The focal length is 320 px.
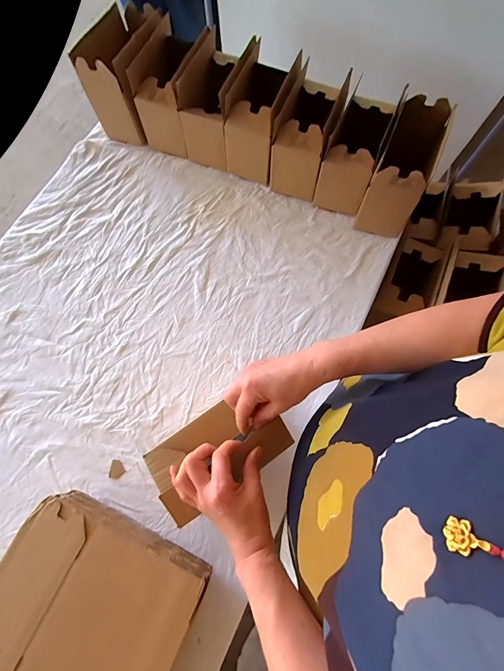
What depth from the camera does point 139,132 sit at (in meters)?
0.823

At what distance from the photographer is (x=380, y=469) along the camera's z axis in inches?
10.27

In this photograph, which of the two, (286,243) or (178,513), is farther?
(286,243)

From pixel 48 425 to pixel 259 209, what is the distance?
0.667m

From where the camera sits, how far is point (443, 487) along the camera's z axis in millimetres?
192

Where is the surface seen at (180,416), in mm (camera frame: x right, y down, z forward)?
(-142, 161, 631)

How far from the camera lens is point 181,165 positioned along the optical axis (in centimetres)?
84.9

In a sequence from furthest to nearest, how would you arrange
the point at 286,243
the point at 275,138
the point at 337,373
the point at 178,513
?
1. the point at 286,243
2. the point at 275,138
3. the point at 178,513
4. the point at 337,373

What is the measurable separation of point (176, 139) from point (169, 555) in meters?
0.887

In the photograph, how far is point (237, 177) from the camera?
2.728 ft

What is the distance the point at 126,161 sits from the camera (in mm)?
840

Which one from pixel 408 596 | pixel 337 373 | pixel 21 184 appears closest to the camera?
pixel 408 596

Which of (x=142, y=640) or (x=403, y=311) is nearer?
(x=142, y=640)

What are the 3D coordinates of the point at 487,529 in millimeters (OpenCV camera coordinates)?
(119, 99, 160)

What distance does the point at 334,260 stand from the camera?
72.5 centimetres

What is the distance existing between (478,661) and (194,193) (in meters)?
0.887

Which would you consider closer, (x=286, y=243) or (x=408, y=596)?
(x=408, y=596)

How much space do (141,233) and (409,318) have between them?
2.138 ft

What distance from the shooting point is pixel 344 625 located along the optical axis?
0.691ft

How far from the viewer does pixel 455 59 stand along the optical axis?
78.1 cm

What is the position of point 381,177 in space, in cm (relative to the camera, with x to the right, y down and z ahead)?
(24.4, -29.6, 61.7)

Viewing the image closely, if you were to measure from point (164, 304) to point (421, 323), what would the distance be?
52.8 centimetres

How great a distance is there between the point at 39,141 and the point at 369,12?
210.8cm
